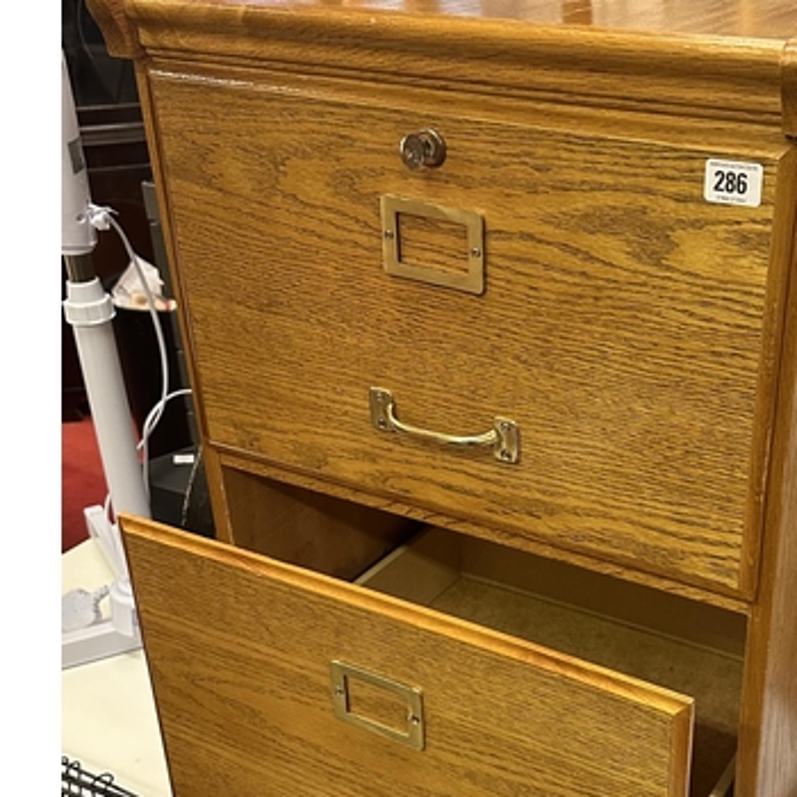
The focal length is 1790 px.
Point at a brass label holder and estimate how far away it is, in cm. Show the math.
Location: (433, 272)
Edge pixels: (381, 215), (483, 272)
Size in the image = sqrt((483 - 381)^2 + (272 - 215)^2) = 117 px
True size ≈ 7.7 cm
Distance = focal length * true size / size in the image = 1790 * 7.7 / 117 = 117.8 cm
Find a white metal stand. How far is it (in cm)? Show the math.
Location: (103, 413)
Edge pixels: (67, 71), (112, 654)
Size in the image = sqrt((112 - 67)^2 + (654 - 71)^2) = 585 px
True size ≈ 52.9 cm
Distance = focal length * true size / size in the image = 1790 * 52.9 / 585 = 161.9 cm
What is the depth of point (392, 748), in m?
1.243
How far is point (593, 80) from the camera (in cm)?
108.7
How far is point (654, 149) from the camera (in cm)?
108.4
